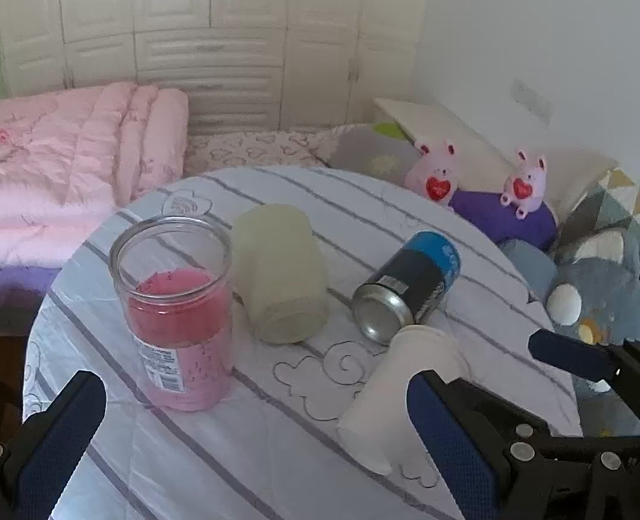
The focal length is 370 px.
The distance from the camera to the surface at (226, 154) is 139.8 cm.
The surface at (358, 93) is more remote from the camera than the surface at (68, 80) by 53.8 cm.
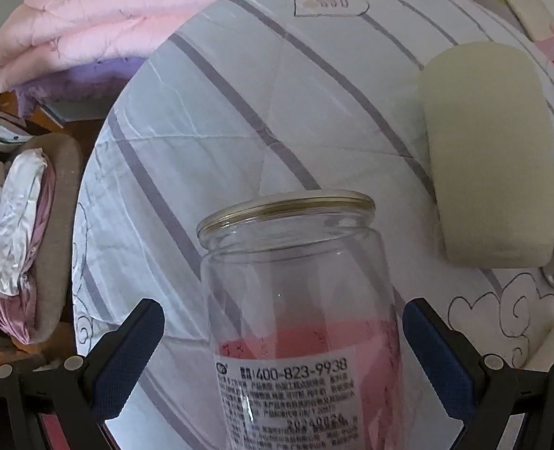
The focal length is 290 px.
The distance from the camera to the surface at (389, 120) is 15.3 cm.
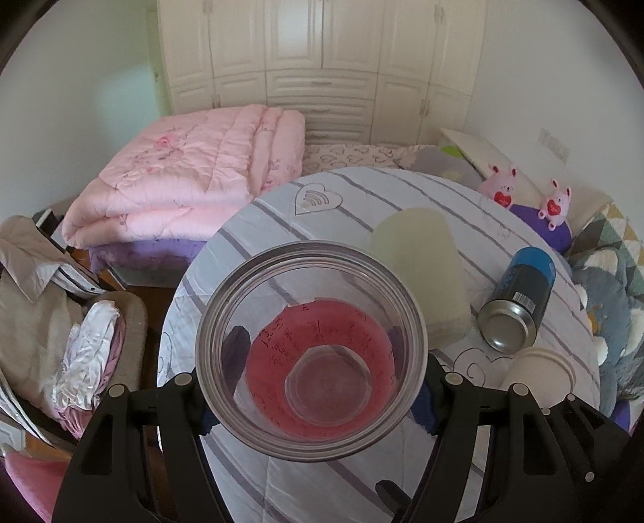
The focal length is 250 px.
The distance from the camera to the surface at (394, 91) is 141.1 cm.
